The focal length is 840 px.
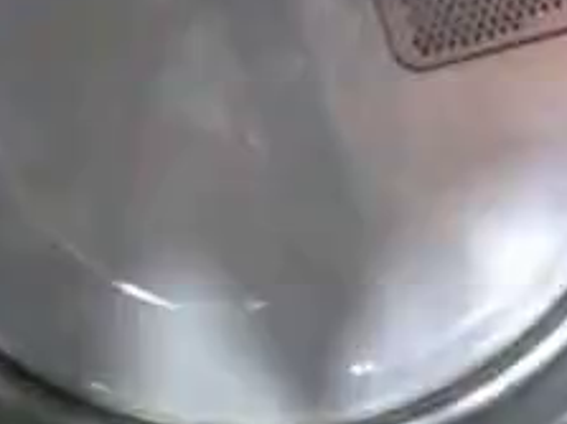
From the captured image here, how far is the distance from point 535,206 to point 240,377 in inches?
10.56

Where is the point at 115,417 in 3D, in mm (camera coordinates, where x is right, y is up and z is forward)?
(-129, -160, 665)

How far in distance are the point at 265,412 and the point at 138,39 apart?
0.306 m

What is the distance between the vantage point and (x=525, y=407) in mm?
615

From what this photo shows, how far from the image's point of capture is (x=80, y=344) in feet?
2.172

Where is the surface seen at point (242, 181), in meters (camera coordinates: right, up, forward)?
(-0.030, 0.024, 0.649)

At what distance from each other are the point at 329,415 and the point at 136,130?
0.270 metres

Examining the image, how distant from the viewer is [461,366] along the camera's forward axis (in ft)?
2.164

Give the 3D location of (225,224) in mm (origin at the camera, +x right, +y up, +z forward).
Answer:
(-44, -10, 657)

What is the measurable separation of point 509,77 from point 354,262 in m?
0.186

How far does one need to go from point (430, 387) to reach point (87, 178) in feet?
1.025

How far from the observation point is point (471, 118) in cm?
63.1

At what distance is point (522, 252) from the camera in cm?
64.7

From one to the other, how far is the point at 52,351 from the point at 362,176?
10.73 inches

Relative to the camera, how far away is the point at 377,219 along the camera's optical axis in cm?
65.2

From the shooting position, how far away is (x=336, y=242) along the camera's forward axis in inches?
25.86

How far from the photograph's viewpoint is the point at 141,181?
65.0cm

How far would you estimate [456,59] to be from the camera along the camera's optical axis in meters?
0.622
